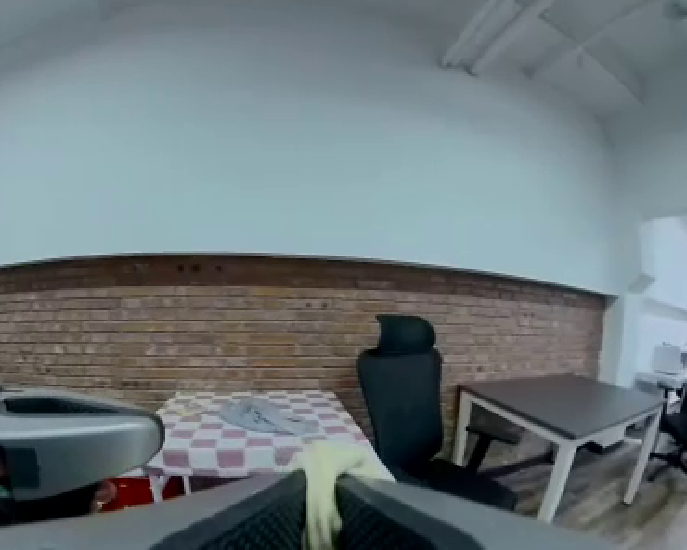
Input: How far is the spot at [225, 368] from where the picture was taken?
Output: Roughly 1.22 m from the viewpoint.
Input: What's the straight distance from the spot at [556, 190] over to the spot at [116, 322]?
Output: approx 2.77 m
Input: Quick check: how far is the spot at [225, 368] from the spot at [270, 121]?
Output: It's about 1.20 m.
